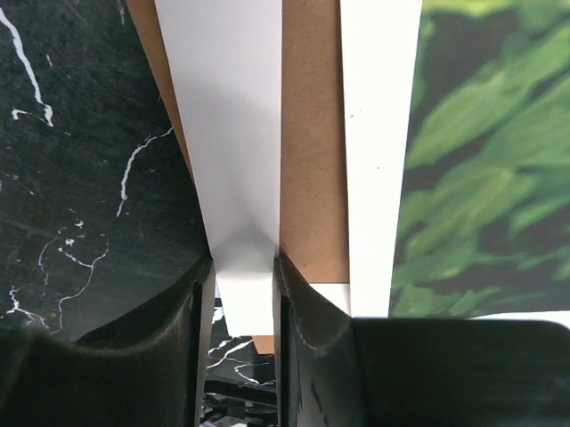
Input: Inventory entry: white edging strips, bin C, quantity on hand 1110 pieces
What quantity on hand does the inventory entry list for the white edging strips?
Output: The entry lists 1110 pieces on hand.
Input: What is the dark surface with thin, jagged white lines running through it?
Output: It is a black surface with a white-veined marble pattern.
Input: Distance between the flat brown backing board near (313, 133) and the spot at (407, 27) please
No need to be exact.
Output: About 33 mm.
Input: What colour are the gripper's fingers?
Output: Black
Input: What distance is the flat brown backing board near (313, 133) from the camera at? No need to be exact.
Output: About 102 mm.
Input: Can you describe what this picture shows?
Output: A black gripper is closed around the end of a flat white strip, with brown board, another white strip and a blurry green leaf pattern beside it, above a black marble-patterned surface.
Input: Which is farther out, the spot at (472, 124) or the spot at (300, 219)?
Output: The spot at (300, 219).
